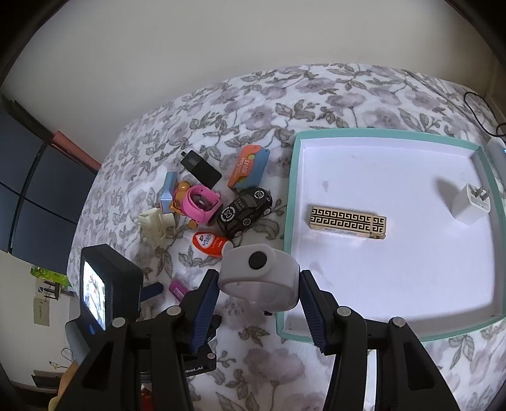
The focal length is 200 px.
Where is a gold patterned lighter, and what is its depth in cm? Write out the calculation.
Location: (348, 221)
Edges: (346, 234), (350, 210)
Apparent size = sqrt((350 - 346)^2 + (234 - 210)^2) = 24 px
True size ≈ 2.3 cm
Distance = focal length * true size / apparent size = 200 * 2.3 / 24 = 19.2 cm
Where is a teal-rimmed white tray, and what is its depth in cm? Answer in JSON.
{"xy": [292, 196], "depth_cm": 19.9}
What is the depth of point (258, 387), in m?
0.160
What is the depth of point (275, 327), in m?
0.182
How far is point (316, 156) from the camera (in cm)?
23.1
